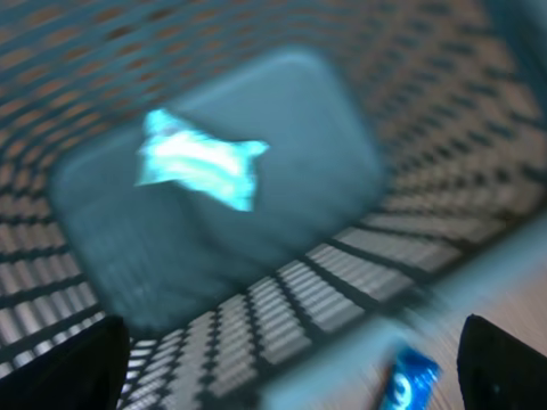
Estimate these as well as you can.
In the comparison between the spot at pixel (514, 193) and the spot at pixel (80, 58), the closer to the camera is the spot at pixel (514, 193).
The estimated depth of the spot at pixel (178, 335) from the camera is 37.4 centimetres.
The direct distance between the spot at pixel (522, 324) and the spot at pixel (178, 335) works out to 43.3 centimetres.
